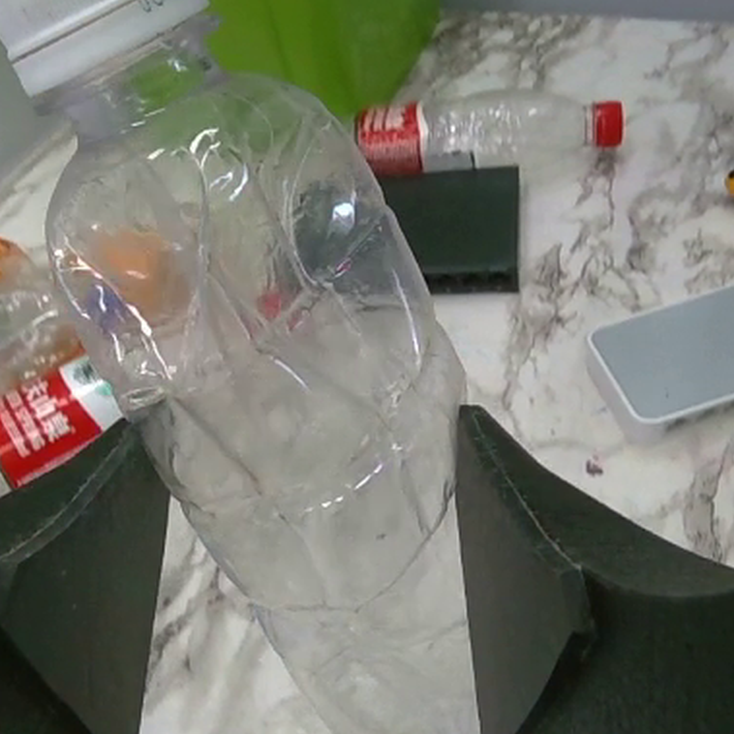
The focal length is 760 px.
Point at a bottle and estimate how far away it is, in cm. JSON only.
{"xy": [268, 328], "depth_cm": 11.4}
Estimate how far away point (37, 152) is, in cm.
73.5
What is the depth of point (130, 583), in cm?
11.3
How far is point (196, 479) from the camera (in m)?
0.126
